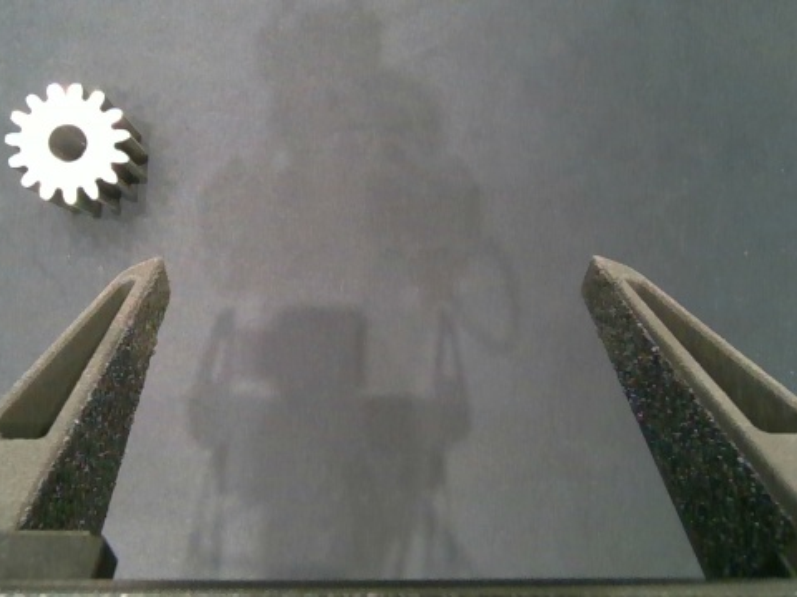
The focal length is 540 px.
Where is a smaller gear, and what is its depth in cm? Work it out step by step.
Position in the image: (80, 160)
Edges: (36, 189), (117, 108)
Size in the image = sqrt((117 - 36)^2 + (189 - 108)^2) = 115 px
True size ≈ 4.8 cm
Depth = focal length * true size / size in the image = 540 * 4.8 / 115 = 22.5 cm
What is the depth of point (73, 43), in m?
0.25
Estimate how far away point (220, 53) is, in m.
0.26
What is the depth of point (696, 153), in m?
0.28
